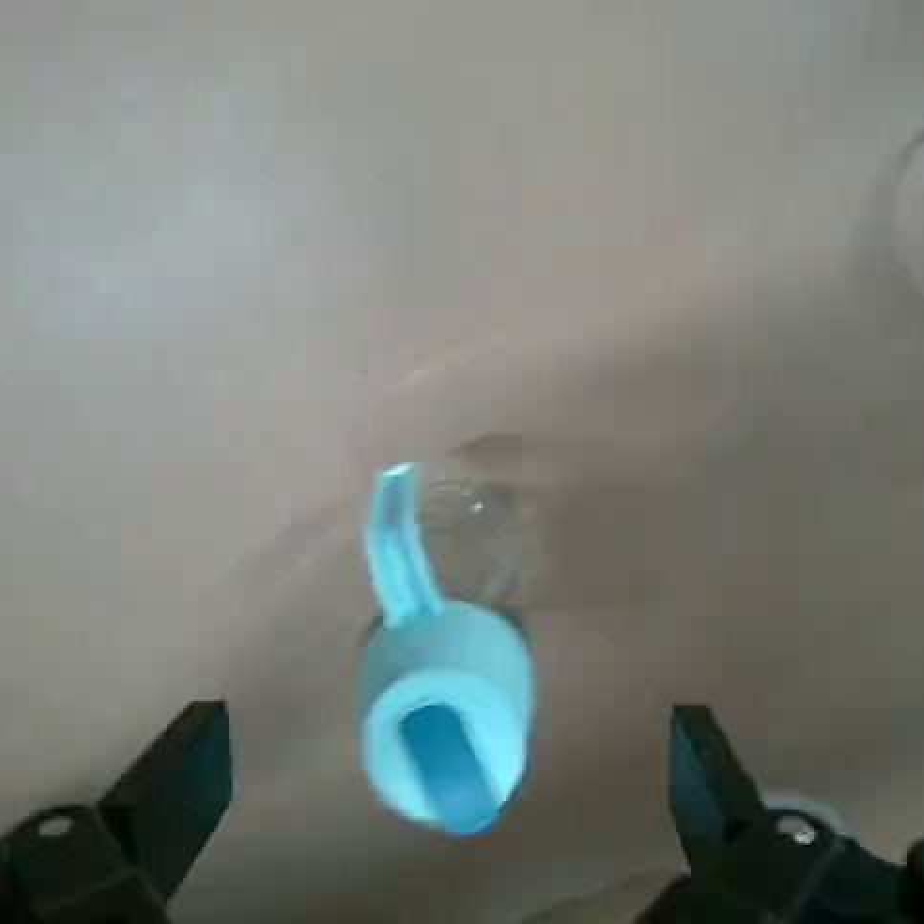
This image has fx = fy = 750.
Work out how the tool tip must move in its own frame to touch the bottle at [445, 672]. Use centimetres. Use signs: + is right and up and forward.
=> (-0.9, -2.6, 8.6)
